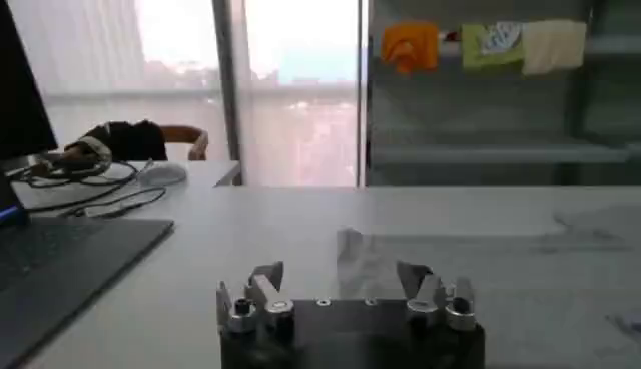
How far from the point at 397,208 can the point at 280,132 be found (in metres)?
1.341

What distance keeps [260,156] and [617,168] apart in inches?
62.77

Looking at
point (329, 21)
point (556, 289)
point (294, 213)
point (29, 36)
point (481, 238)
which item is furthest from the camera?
point (29, 36)

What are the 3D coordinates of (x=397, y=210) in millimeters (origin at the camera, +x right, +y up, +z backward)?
(129, -36, -564)

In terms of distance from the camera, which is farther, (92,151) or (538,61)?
(92,151)

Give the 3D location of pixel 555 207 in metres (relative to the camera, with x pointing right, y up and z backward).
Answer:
(0.400, -0.031, -0.560)

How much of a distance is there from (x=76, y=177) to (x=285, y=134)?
1191 millimetres

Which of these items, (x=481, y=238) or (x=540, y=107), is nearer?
(x=481, y=238)

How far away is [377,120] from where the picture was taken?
152.6 cm

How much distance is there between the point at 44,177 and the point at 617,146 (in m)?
1.766

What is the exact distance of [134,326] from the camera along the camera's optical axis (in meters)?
0.316

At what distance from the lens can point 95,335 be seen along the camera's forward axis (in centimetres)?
30.6

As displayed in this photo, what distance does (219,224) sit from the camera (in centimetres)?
52.9

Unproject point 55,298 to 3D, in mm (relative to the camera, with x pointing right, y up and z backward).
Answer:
(-279, -115, -344)

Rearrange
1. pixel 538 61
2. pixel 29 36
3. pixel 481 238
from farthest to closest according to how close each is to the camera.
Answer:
pixel 29 36 → pixel 538 61 → pixel 481 238

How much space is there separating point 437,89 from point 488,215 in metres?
1.072

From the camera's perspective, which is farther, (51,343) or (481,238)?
(481,238)

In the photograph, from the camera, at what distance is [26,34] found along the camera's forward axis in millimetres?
1785

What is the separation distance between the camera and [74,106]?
6.230 feet

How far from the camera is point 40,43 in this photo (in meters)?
1.799

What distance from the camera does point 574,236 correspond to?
464 millimetres

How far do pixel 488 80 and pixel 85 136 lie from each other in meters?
1.835

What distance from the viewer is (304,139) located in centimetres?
181.4
